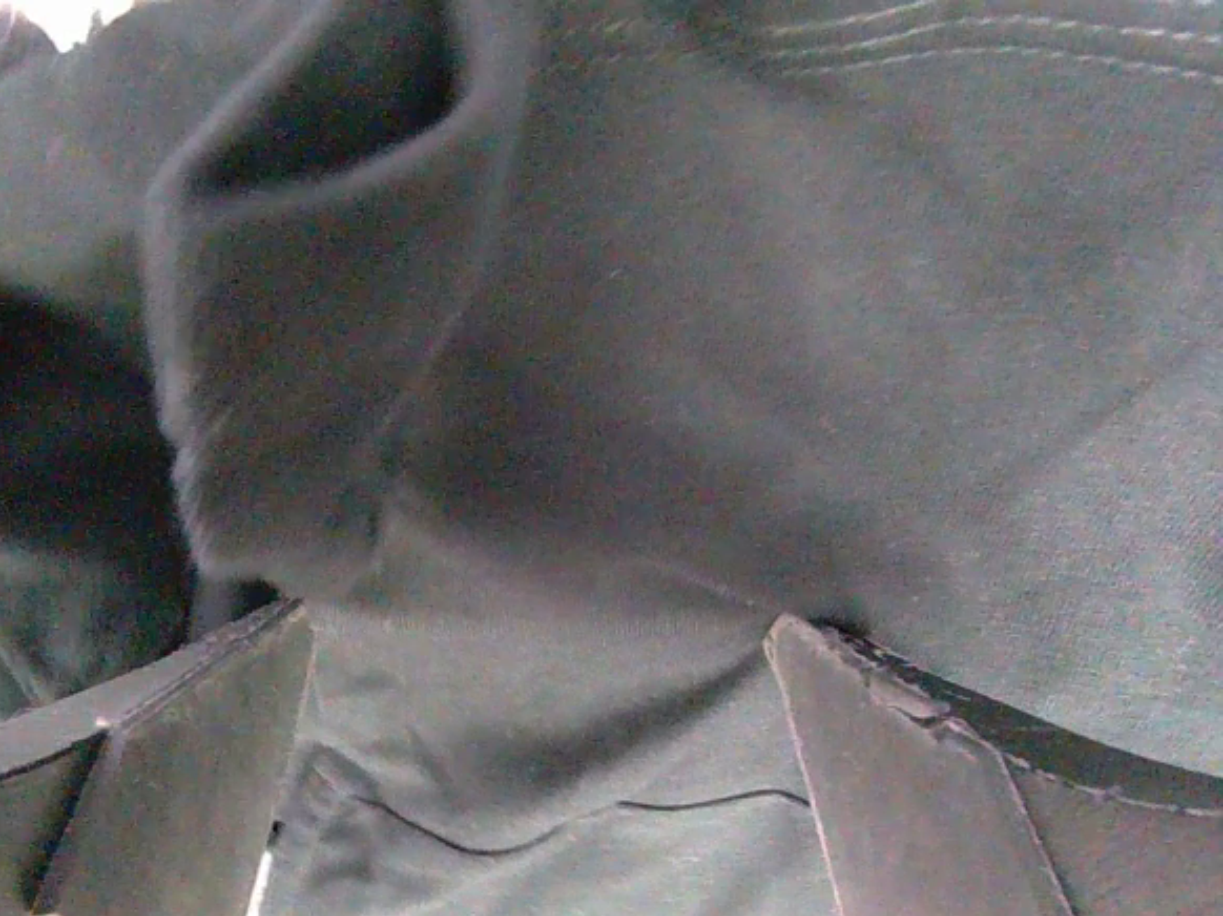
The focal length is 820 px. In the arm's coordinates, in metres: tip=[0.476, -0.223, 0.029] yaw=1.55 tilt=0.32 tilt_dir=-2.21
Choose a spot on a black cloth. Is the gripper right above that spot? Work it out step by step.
Black cloth: pixel (572, 341)
Going straight down, the gripper lands at: (543, 617)
Error right in the image ≈ 0.001 m
Error up in the image ≈ 0.049 m
Image right, in the arm's axes = (cos(yaw), sin(yaw)) = (cos(1.55), sin(1.55)) = (0.021, 1.000)
Image up, in the arm's axes = (-sin(yaw), cos(yaw)) = (-1.000, 0.021)
Move = error right × image right + error up × image up = 0.001 × (0.021, 1.000) + 0.049 × (-1.000, 0.021) = (-0.049, 0.002) m
New position = tip + move = (0.476, -0.223) + (-0.049, 0.002) = (0.427, -0.221) m
Length of the move = √((-0.049)² + 0.002²) = 0.049 m
Lined up (within 0.02 m)? 0.049 ≥ 0.02, so no
